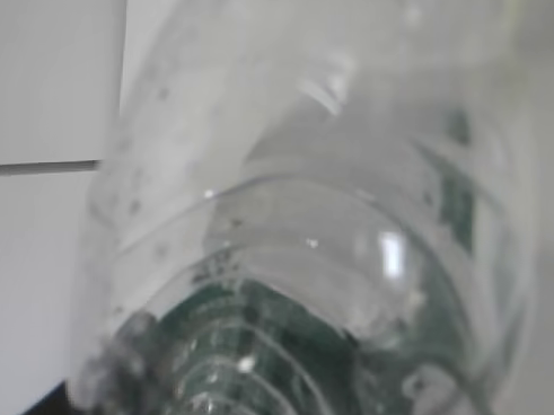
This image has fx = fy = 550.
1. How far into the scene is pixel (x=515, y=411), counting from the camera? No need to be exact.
22 cm.
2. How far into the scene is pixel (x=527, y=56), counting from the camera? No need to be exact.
20 cm.
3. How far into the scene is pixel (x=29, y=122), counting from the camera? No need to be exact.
37 cm.
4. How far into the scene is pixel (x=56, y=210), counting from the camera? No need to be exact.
40 cm.
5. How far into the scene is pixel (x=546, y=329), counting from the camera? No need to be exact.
21 cm.
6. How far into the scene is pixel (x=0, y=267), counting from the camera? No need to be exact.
39 cm.
